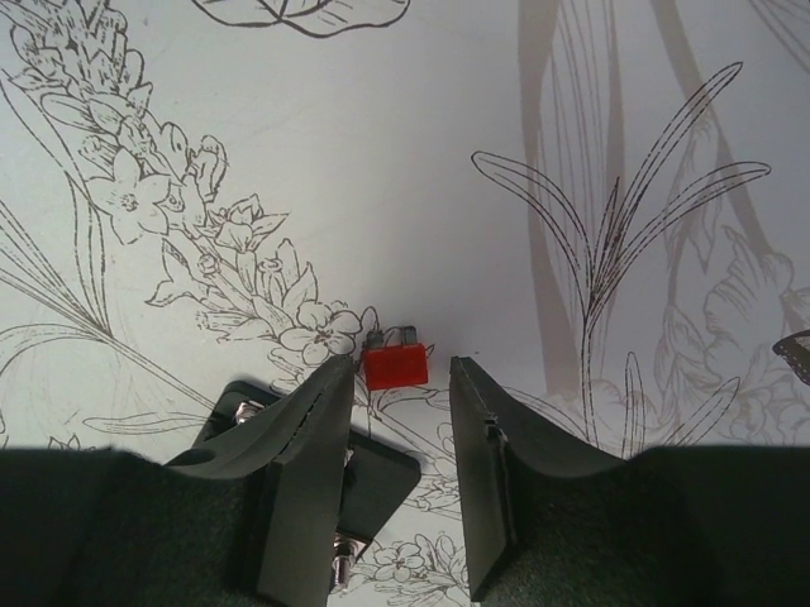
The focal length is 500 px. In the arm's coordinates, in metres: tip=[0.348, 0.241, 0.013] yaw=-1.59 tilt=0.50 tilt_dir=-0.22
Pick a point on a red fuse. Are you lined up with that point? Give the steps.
Red fuse: at (392, 366)
Going straight down, the gripper lands at: (390, 366)
Gap right in the picture ≈ 0.001 m
Gap up in the picture ≈ 0.001 m
Picture right, in the arm's axes = (cos(yaw), sin(yaw)) = (cos(-1.59), sin(-1.59)) = (-0.019, -1.000)
Picture up, in the arm's axes = (-sin(yaw), cos(yaw)) = (1.000, -0.019)
Move = gap right * picture right + gap up * picture up = 0.001 * (-0.019, -1.000) + 0.001 * (1.000, -0.019) = (0.001, -0.001) m
New position = tip + move = (0.348, 0.241) + (0.001, -0.001) = (0.349, 0.240) m
Length of the move = sqrt(0.001^2 + (-0.001)^2) = 0.001 m
Lined up (within 0.02 m)? 0.001 < 0.02, so yes
